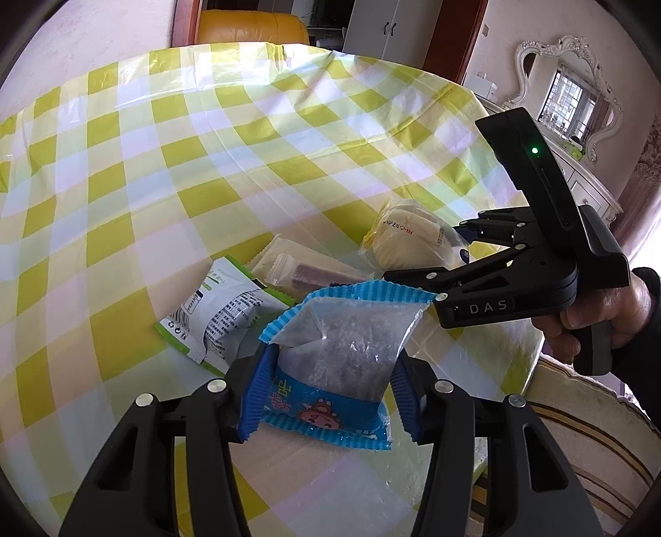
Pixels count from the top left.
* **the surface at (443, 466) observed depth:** 4 cm
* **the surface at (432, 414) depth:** 7 cm
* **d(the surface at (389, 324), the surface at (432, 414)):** 4 cm
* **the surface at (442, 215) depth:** 29 cm
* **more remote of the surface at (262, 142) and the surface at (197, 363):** the surface at (262, 142)
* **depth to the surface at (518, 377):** 16 cm
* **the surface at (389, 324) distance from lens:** 10 cm
